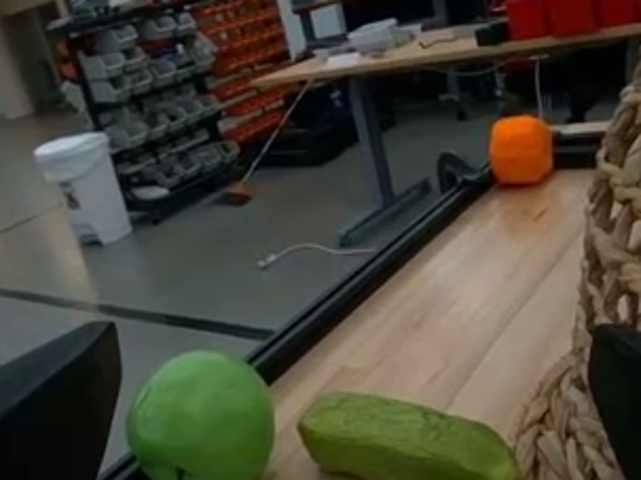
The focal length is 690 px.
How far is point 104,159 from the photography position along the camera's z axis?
12.461 ft

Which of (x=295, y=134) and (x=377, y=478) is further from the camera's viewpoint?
(x=295, y=134)

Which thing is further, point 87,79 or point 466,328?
point 87,79

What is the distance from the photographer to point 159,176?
4288 millimetres

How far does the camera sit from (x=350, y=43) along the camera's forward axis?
120.21 inches

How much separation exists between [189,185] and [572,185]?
3833mm

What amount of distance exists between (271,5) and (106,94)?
5.125ft

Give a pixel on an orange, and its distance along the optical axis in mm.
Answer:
[521, 149], 734 mm

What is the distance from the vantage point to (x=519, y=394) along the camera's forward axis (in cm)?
40.7

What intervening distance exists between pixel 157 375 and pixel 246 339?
2132 mm

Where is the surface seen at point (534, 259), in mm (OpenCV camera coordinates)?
(178, 16, 574)

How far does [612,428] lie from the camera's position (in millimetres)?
102

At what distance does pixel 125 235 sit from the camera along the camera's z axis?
4.047 metres

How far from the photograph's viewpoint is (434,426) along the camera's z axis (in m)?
0.342

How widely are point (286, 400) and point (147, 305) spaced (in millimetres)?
2643

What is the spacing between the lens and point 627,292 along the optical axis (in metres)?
0.235

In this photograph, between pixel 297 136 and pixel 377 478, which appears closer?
pixel 377 478

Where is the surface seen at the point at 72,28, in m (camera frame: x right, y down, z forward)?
(-1.410, -1.203, 3.857)
